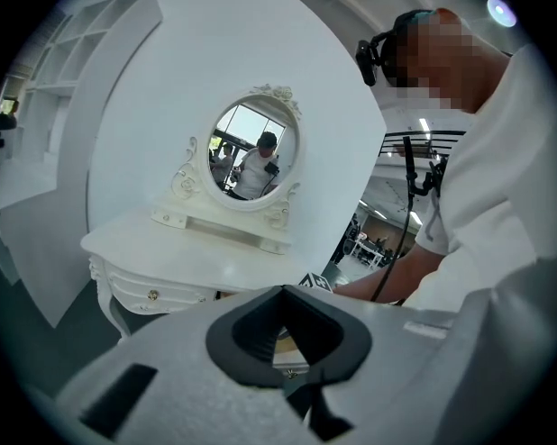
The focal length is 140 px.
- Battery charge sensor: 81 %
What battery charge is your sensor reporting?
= My battery charge sensor reads 81 %.
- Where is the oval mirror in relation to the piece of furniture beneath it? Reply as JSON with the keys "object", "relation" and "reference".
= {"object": "oval mirror", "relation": "on", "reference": "white dressing table"}
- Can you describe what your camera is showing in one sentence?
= A wide-angle view shows a white dressing table with an ornate oval mirror against a white wall, a person in a white shirt and headgear standing on the right, and a dark gripper in the foreground.
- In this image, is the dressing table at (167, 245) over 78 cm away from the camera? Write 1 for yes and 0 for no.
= 0
